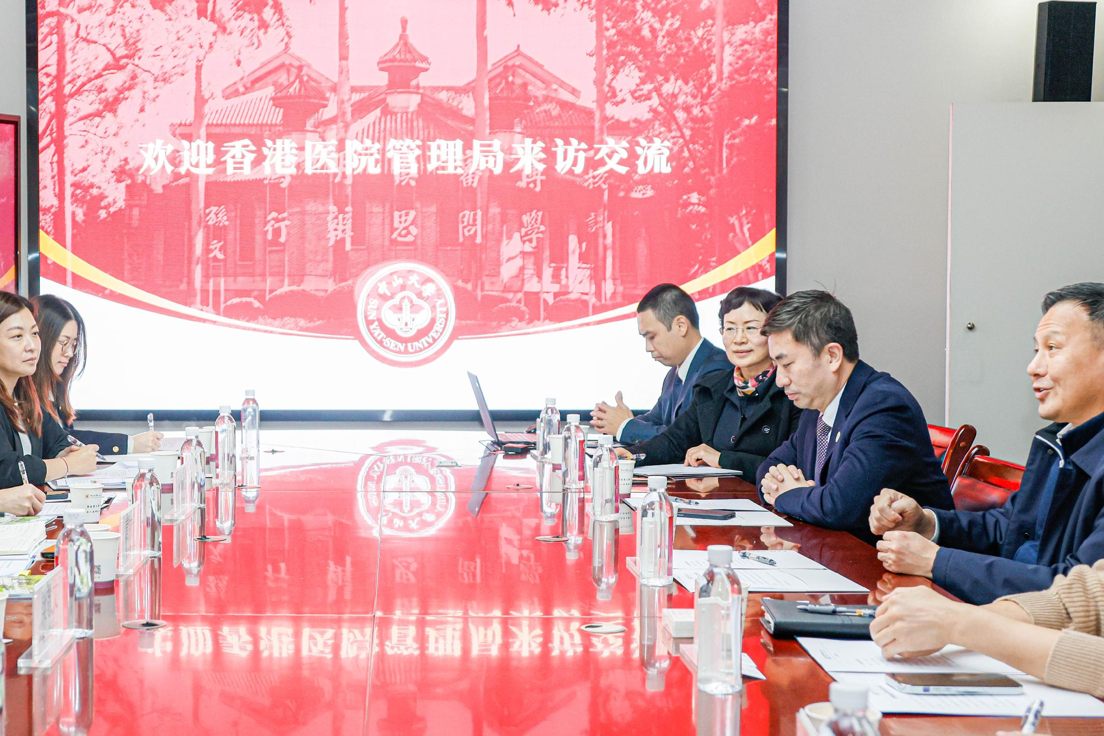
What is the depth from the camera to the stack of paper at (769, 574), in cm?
282.4
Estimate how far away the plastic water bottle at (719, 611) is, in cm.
195.7
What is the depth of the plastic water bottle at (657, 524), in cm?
260.7
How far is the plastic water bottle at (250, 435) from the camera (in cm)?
461.7
